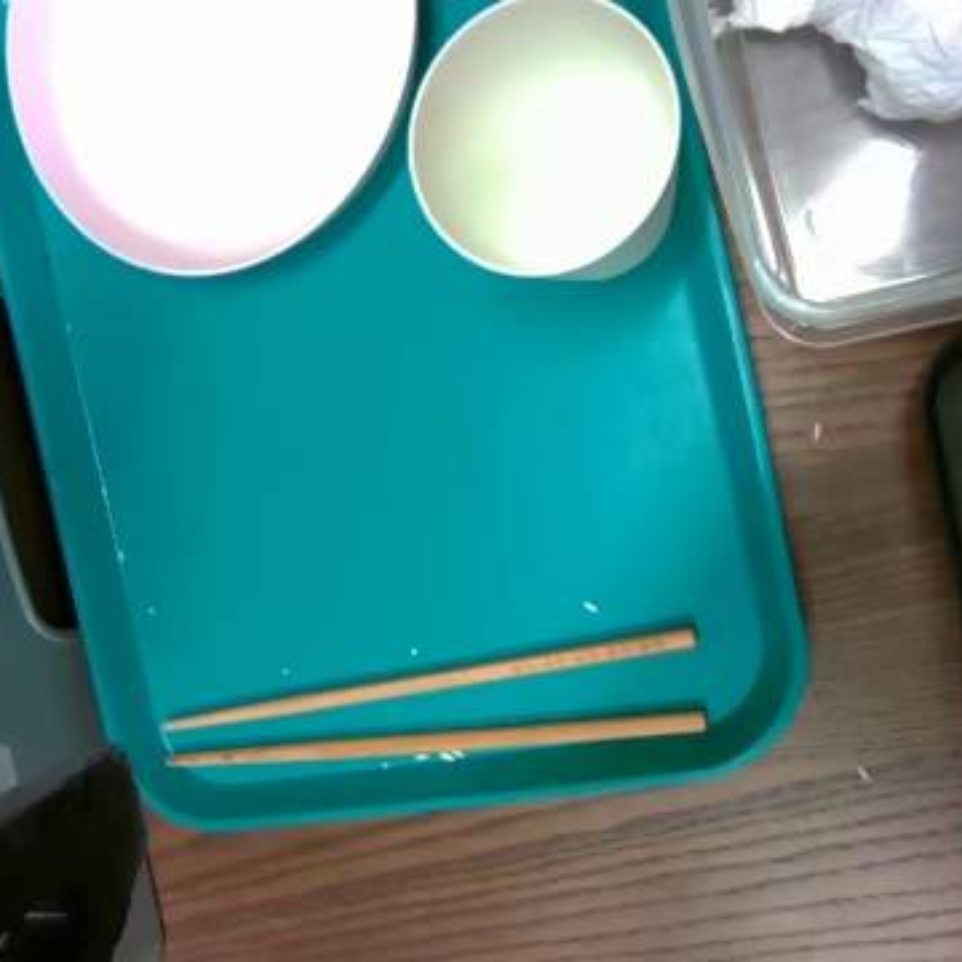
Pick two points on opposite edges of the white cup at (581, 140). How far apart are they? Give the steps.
Physical span: about 7.5 cm
Edges: (410, 140), (677, 140)
Apparent span = 677 - 410 = 267 px
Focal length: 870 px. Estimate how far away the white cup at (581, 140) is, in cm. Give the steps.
Depth = focal length * physical span / apparent span = 870 * 7.5 / 267 = 24.4 cm
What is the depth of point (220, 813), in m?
0.374
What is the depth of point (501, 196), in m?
0.248
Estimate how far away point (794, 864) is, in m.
0.323
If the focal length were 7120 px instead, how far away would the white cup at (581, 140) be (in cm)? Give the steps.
Depth = focal length * physical span / apparent span = 7120 * 7.5 / 267 = 200.0 cm
